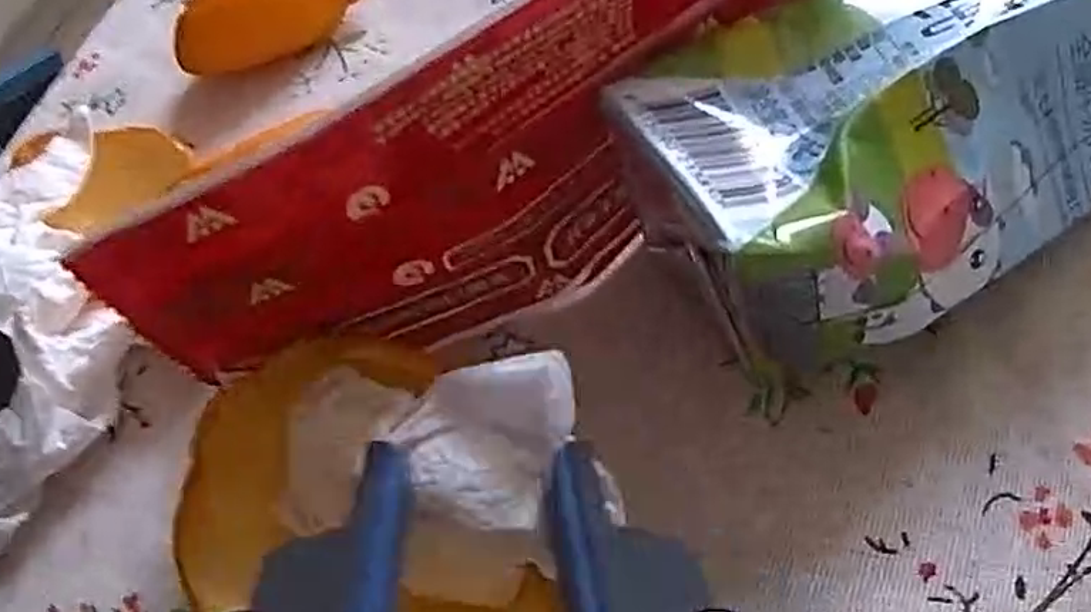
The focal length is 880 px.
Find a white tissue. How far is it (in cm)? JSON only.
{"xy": [483, 439], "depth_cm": 12.4}
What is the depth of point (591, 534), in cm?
9.7
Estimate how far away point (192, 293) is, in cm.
13.3
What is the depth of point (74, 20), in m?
1.227
